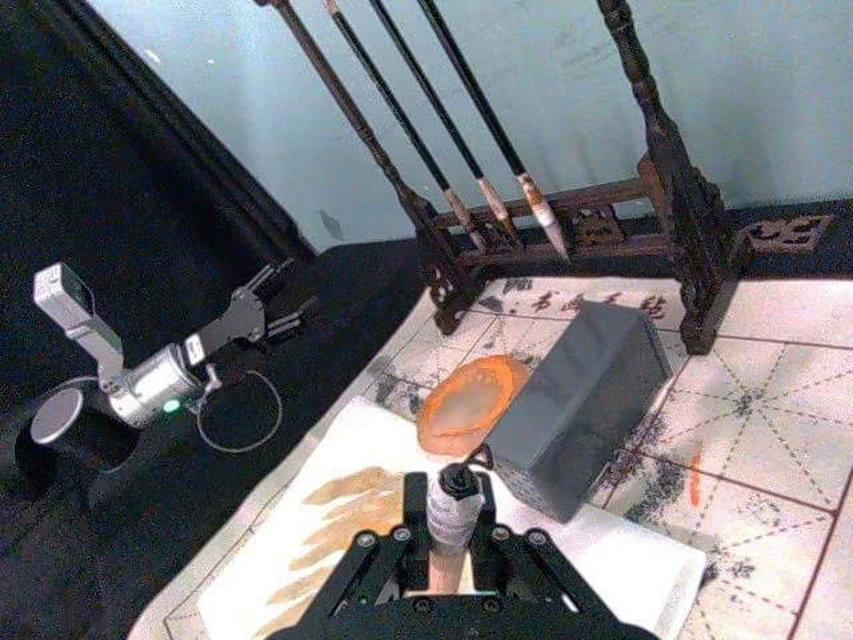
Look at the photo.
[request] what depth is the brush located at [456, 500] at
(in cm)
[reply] roughly 13.2 centimetres
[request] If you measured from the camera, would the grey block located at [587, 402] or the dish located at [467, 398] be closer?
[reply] the grey block
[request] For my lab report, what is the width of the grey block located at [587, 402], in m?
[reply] roughly 0.070 metres
